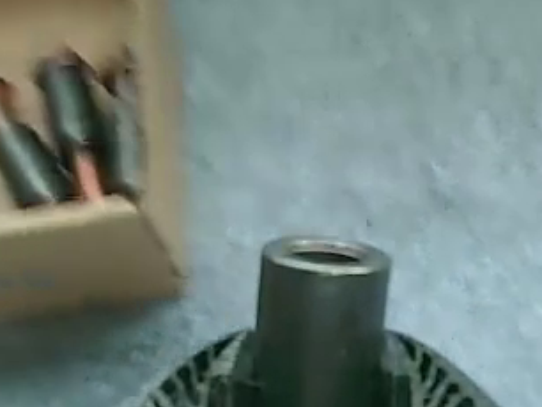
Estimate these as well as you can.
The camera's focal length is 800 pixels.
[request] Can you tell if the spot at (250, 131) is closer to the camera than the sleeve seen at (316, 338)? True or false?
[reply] False.
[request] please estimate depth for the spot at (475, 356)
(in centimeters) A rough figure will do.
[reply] About 23 cm.
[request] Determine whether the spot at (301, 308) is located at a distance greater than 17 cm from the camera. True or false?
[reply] False.
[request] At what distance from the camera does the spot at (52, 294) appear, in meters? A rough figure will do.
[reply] I'd say 0.25 m.
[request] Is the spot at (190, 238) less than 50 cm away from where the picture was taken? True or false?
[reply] True.
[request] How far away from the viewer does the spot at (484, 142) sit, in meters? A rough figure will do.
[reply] Depth: 0.27 m.
